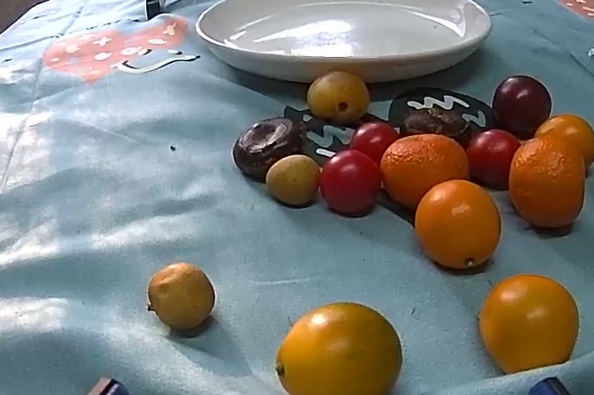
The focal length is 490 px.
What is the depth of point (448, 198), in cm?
20.1
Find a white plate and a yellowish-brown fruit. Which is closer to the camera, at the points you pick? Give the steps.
White plate: pixel (381, 28), depth ≈ 42.5 cm
Yellowish-brown fruit: pixel (179, 292), depth ≈ 18.4 cm
Comparison: 18.4 < 42.5
Answer: yellowish-brown fruit
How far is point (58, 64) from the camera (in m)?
0.399
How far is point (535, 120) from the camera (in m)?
0.284
